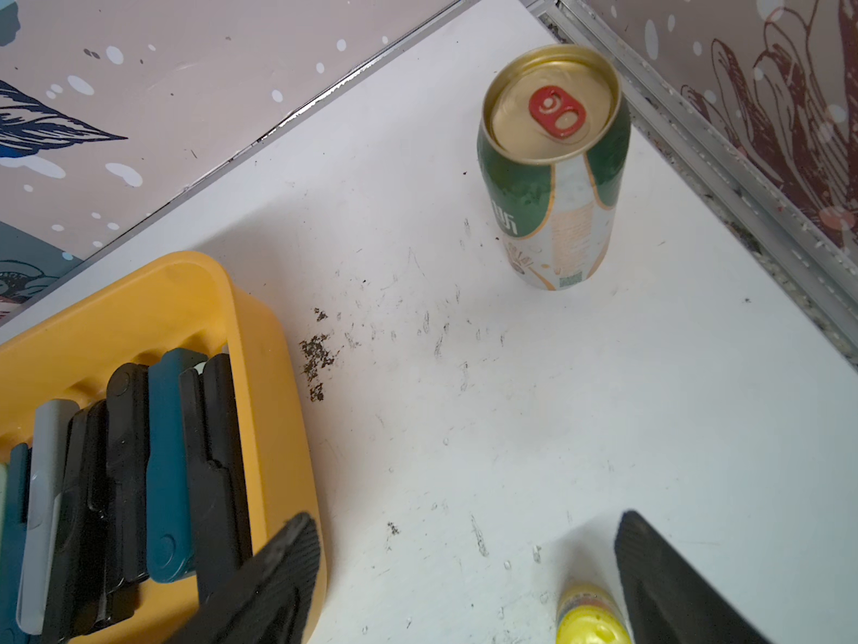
1. Vertical misalignment, gripper frame, to the can at (554,123): how much and which way in millimeters? Reply in plain English.
Around 88 mm up, I think.
2. How does the arm need to move the fingertips, in the gripper frame, to reach the small yellow bottle at (590,631) in millimeters? Reply in plain English.
Shift 53 mm to the right, 98 mm down and 25 mm forward.
3. Tell me which way, left or right, the TCP should go for the can at (554,123). Reply in plain English.
I'd say right.
4. If I'm looking through this camera, how far away is the can at (554,123) in millimeters? Reply in plain English.
It's roughly 143 mm from the lens.
